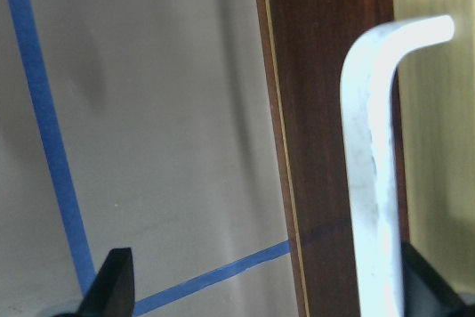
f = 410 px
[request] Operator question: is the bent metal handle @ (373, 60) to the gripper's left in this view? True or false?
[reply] False
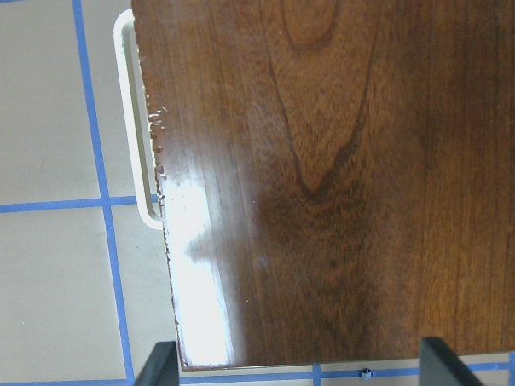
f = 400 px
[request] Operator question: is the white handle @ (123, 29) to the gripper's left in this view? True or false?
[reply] True
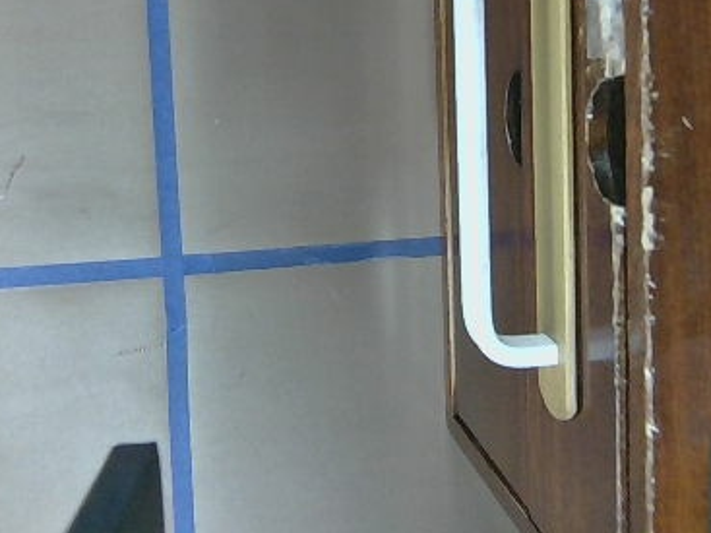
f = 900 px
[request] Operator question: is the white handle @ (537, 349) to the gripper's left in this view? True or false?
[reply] False
